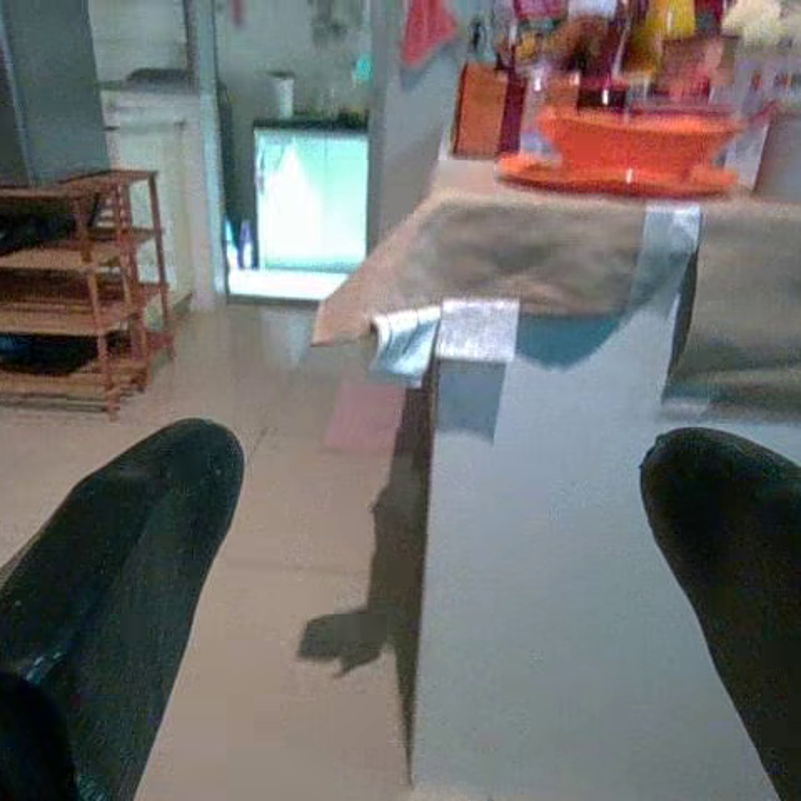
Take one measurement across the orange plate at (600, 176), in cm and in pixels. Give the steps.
Physical size ≈ 21.8 cm
Edges: (497, 169), (735, 186)
Apparent size = sqrt((735 - 497)^2 + (186 - 169)^2) = 239 px
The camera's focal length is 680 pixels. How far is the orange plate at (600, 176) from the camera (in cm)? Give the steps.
Depth = focal length * physical size / apparent size = 680 * 21.8 / 239 = 62.0 cm
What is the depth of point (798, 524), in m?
0.07
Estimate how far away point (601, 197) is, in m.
0.58
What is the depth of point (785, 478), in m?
0.08
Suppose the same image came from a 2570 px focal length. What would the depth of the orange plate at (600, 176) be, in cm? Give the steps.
Depth = focal length * physical size / apparent size = 2570 * 21.8 / 239 = 234.4 cm
